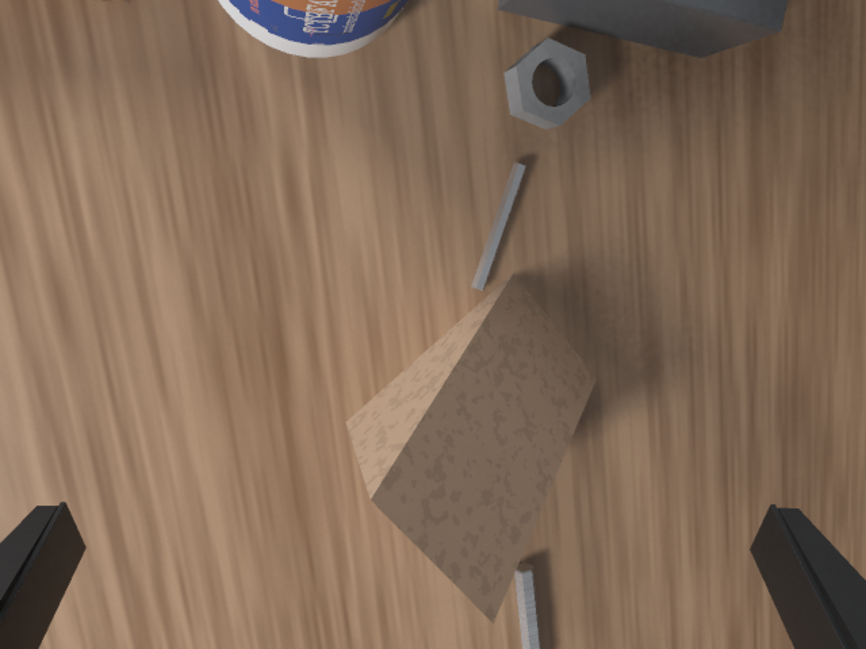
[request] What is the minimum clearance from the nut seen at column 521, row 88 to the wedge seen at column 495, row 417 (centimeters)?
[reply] about 4.1 cm
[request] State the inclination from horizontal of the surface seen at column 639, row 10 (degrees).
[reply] about 90°
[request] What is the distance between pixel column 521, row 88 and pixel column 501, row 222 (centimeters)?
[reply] about 3.5 cm
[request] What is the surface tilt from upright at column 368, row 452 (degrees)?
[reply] about 0°
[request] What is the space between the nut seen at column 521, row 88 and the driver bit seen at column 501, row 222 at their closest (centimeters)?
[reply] about 1.2 cm
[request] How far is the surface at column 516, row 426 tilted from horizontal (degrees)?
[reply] about 39°
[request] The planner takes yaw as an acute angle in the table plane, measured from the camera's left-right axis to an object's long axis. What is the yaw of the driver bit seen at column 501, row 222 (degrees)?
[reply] about 71°
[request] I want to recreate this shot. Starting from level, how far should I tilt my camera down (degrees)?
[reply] about 74°
